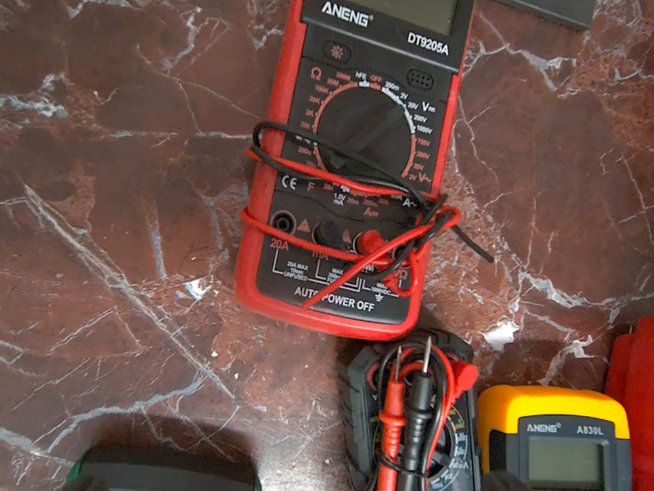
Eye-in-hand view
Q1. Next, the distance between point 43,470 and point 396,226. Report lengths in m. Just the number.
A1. 0.200

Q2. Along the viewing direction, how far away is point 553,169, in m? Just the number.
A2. 0.244

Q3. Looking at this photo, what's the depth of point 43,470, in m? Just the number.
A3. 0.169

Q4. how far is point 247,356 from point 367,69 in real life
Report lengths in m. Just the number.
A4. 0.141

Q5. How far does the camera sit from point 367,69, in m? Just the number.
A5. 0.183

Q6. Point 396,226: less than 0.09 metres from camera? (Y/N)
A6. N

